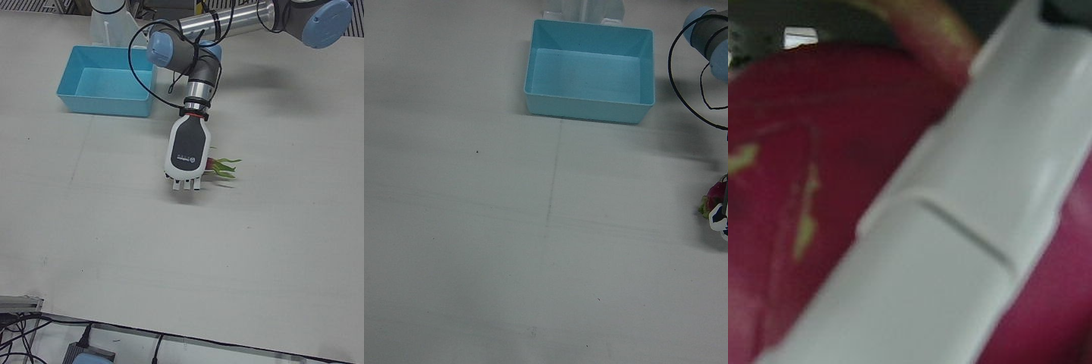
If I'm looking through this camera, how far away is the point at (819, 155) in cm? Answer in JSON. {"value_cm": 8.1}
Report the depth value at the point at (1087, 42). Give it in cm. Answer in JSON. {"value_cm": 6.8}
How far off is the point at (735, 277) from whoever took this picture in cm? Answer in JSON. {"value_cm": 7.8}
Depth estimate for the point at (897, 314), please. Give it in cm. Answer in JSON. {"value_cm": 5.9}
